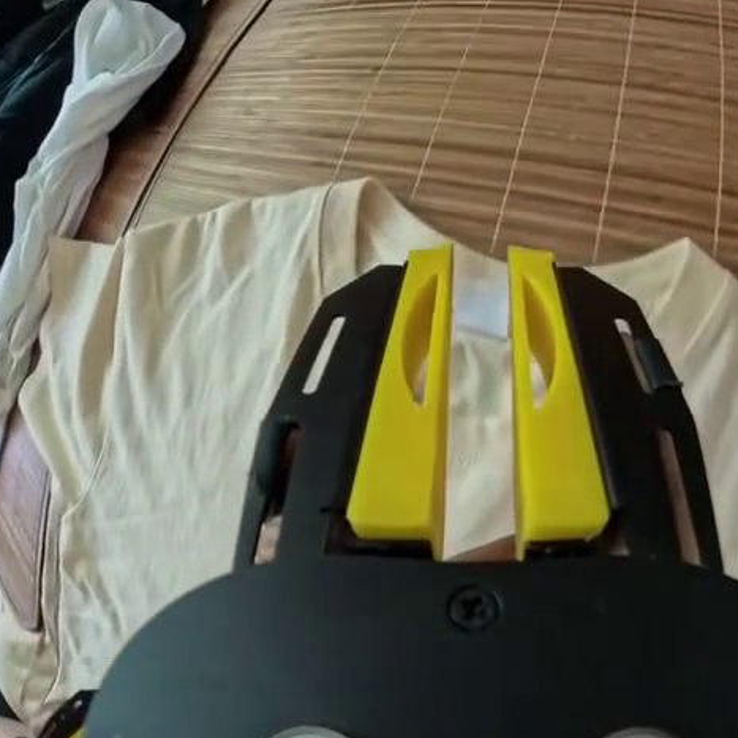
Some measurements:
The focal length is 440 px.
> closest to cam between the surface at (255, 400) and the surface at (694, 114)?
The surface at (694, 114)
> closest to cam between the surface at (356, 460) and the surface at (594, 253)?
The surface at (356, 460)
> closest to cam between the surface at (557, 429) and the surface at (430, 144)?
The surface at (557, 429)
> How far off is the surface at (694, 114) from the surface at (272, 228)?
Approximately 27.8 cm
